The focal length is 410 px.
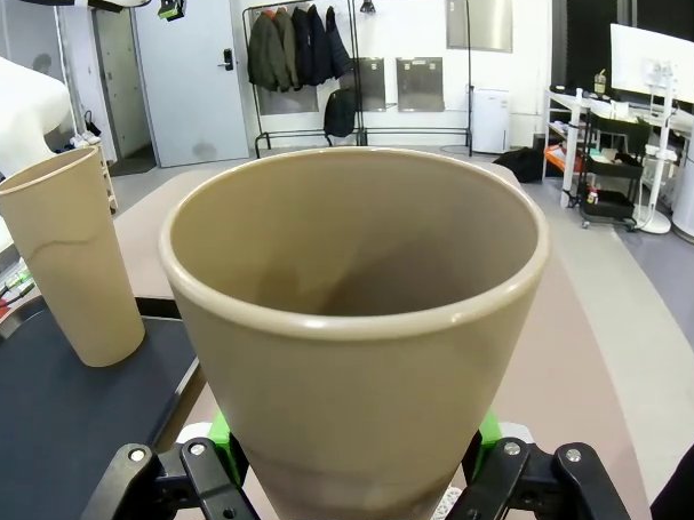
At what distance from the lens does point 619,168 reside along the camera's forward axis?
200.5 cm

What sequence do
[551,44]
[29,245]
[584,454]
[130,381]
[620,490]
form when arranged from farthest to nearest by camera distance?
[551,44]
[130,381]
[29,245]
[620,490]
[584,454]

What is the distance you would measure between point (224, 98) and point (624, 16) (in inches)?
154.18

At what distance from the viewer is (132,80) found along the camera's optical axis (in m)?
4.383

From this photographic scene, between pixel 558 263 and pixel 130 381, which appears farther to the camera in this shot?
pixel 558 263

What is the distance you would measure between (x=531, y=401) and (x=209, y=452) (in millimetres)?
210

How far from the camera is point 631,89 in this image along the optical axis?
6.336ft

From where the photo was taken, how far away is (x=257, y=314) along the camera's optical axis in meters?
0.065

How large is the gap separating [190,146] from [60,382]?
156.59 inches

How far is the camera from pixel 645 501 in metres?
0.156

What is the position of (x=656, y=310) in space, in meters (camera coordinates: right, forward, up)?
(1.414, 1.508, -0.217)

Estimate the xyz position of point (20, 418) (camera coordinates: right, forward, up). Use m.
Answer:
(-0.253, 0.231, -0.120)

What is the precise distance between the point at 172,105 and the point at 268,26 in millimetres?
1221

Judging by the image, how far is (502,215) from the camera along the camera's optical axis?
0.320 feet

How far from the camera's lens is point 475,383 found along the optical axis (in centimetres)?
7.4

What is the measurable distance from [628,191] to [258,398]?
2.851 meters

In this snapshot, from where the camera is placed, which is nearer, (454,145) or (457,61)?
(457,61)

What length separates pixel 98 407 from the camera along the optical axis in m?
0.246

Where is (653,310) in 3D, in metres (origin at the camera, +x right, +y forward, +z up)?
(1.393, 1.511, -0.216)

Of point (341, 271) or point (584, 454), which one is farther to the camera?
point (341, 271)

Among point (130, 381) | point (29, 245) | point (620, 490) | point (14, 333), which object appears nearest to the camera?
point (620, 490)

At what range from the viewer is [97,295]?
25.7 centimetres

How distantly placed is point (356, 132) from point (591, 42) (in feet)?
8.125
